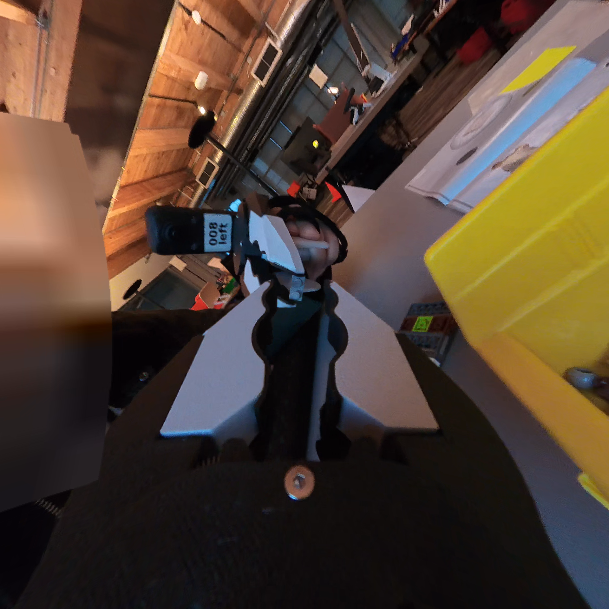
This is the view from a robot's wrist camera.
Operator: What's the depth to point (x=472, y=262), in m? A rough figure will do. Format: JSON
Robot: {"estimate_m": 0.11}
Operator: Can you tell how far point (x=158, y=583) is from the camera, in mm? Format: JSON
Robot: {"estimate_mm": 39}
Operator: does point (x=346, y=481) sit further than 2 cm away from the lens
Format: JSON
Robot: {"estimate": true}
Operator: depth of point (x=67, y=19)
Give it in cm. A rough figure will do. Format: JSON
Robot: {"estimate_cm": 205}
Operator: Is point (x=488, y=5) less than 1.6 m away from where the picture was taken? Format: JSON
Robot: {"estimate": false}
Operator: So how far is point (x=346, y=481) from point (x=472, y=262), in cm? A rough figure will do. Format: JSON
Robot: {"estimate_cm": 10}
